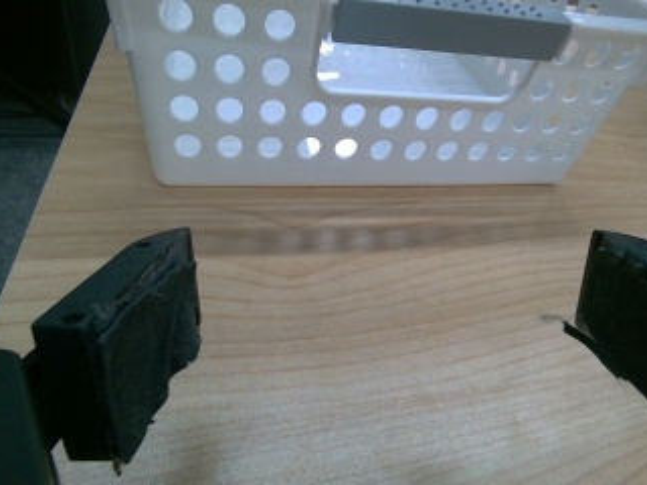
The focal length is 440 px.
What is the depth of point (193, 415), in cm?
11.6
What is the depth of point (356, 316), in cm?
14.7
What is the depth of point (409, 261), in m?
0.168
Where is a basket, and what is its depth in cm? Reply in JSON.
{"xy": [300, 91], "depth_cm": 15.1}
